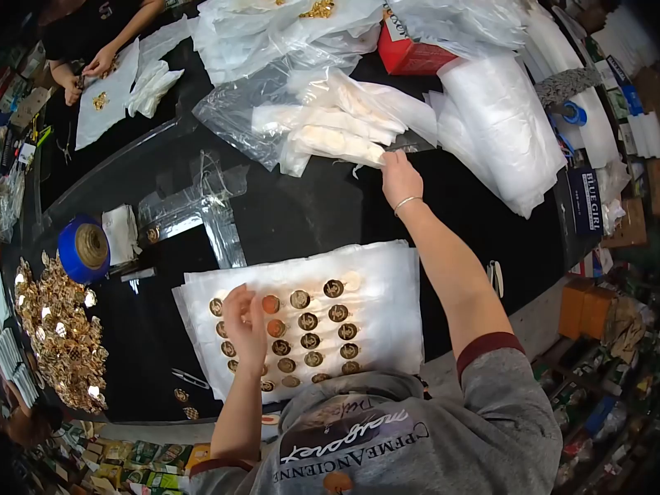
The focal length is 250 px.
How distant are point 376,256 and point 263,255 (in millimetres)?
221

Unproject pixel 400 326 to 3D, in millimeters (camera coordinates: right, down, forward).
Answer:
(148, 165, 497)

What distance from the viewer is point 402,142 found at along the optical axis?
1.661 feet

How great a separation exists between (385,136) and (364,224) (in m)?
0.192

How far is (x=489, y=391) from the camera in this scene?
7.36 inches

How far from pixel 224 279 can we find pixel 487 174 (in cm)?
61.2

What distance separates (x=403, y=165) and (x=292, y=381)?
48.9 centimetres

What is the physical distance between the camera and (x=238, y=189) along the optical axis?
0.477 metres

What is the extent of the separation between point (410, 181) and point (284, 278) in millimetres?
293

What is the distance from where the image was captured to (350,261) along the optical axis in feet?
1.563

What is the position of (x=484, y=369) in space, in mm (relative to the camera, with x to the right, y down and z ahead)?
(162, 127, 206)

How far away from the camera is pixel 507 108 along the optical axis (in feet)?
1.233

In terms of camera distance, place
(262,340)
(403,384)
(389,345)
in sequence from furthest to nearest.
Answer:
(389,345), (403,384), (262,340)

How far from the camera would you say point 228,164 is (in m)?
0.470

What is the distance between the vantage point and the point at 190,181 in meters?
0.458

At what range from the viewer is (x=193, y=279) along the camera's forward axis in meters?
0.452

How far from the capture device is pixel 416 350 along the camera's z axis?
19.81 inches

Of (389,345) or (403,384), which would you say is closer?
(403,384)

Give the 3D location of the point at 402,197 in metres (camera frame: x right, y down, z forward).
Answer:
(0.128, -0.089, 0.429)

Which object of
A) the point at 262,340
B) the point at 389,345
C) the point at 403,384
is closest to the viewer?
the point at 262,340

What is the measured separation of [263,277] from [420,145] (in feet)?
1.433

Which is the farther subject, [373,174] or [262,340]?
[373,174]
